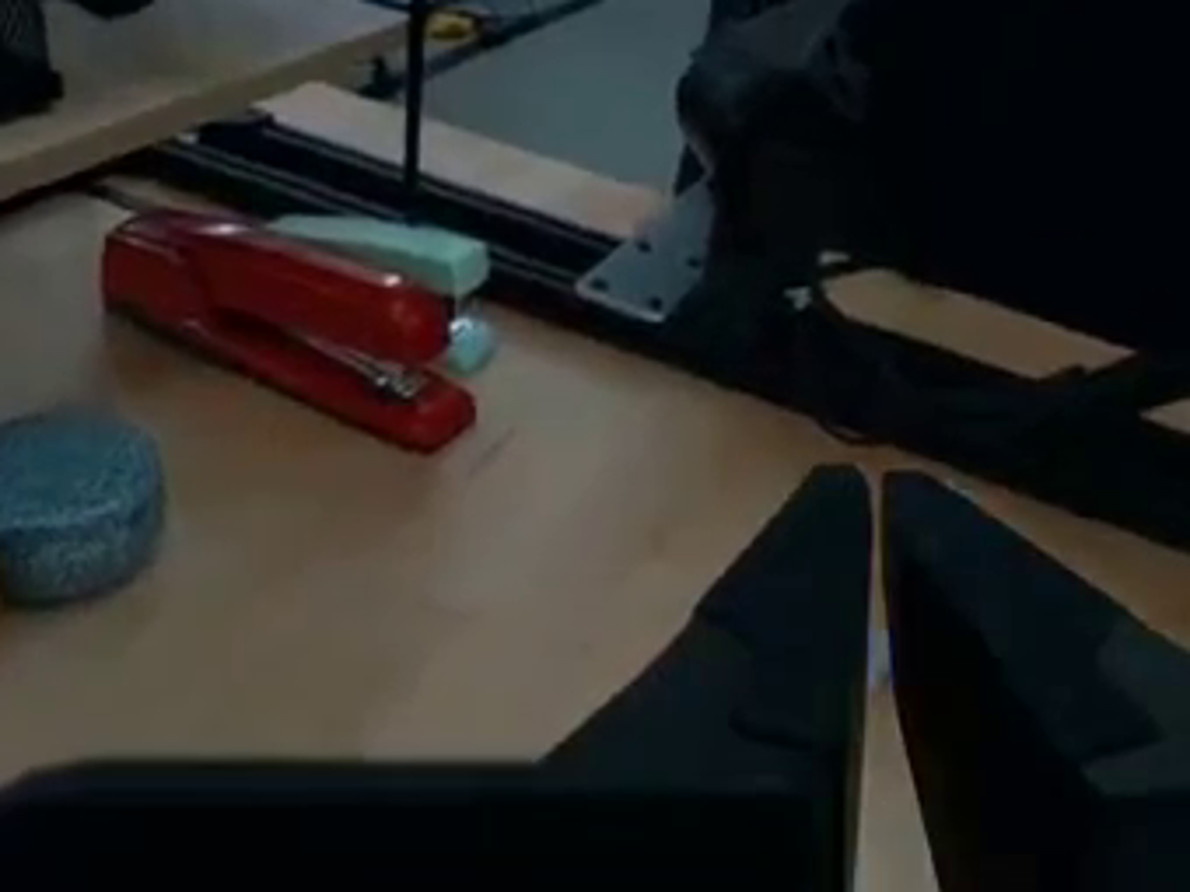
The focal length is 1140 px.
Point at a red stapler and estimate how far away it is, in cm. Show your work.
Position in the image: (316, 323)
Edge pixels: (267, 381), (325, 254)
Size in the image = sqrt((325 - 267)^2 + (381 - 254)^2) = 140 px
True size: about 6.3 cm
Distance from the camera = focal length * true size / size in the image = 1140 * 6.3 / 140 = 51.3 cm
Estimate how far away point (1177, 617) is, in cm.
48.7
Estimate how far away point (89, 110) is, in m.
0.365
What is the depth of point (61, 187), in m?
0.620
